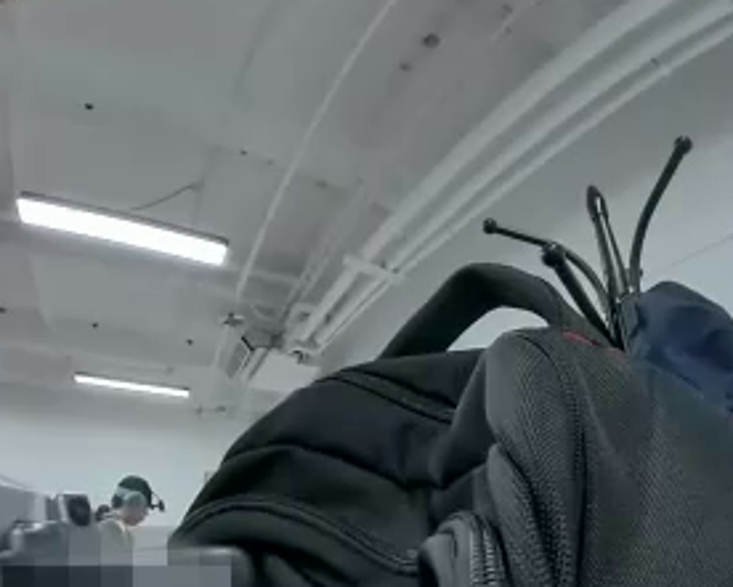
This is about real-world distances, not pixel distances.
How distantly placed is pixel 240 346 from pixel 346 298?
146.4 cm

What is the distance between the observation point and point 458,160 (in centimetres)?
176.4

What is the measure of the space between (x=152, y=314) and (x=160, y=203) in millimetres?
1387

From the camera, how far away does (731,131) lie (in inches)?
47.24

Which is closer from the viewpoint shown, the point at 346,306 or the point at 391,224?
the point at 391,224

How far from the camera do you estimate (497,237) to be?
2.321 meters

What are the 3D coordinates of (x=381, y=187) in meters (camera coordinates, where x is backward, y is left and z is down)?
(-3.131, -0.090, -0.783)

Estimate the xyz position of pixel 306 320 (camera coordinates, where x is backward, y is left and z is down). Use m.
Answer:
(-3.127, 0.441, 0.189)

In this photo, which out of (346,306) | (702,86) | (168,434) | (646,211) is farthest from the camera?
(168,434)

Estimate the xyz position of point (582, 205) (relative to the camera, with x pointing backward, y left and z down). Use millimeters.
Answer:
(-1826, -1014, -483)

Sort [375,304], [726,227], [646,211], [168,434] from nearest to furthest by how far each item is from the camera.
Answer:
[646,211]
[726,227]
[375,304]
[168,434]

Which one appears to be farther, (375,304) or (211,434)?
(211,434)

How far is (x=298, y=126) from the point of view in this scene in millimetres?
2777

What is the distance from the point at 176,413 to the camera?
528.6 cm

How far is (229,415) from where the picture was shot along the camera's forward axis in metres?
5.678

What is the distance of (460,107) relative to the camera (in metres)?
2.558

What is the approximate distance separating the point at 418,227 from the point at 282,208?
1.437m

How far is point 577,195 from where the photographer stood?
74.02 inches

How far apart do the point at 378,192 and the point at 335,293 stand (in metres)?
0.910

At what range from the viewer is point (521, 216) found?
2224 mm

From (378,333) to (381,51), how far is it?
2.004m

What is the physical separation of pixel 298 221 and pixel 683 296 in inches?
127.89

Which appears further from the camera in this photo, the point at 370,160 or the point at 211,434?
the point at 211,434
